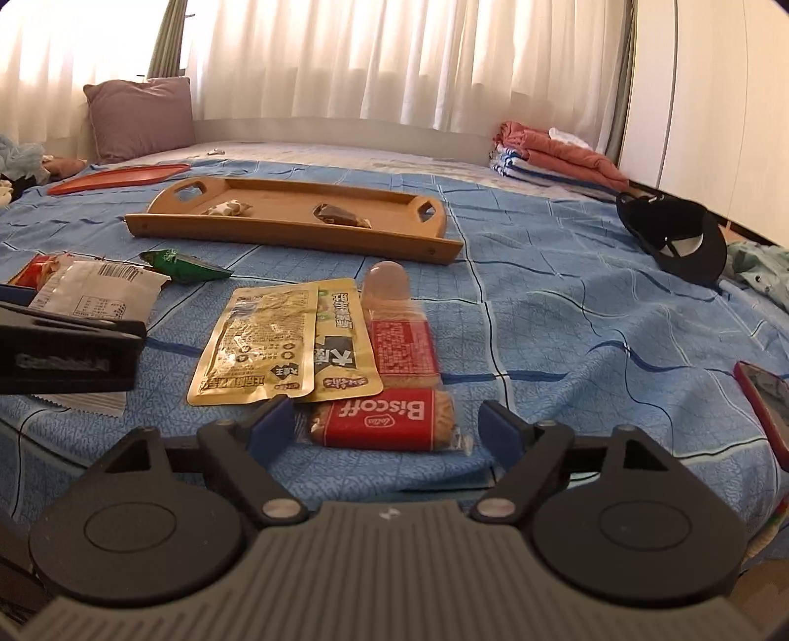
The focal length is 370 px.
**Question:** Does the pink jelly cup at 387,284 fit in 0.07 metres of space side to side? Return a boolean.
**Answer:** True

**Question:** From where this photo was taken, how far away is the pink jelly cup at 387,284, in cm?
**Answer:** 24.9 centimetres.

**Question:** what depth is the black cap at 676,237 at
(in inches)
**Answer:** 23.9 inches.

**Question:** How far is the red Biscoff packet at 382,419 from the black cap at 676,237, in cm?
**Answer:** 79.8 centimetres.

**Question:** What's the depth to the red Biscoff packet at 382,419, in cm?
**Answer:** 15.5 centimetres.

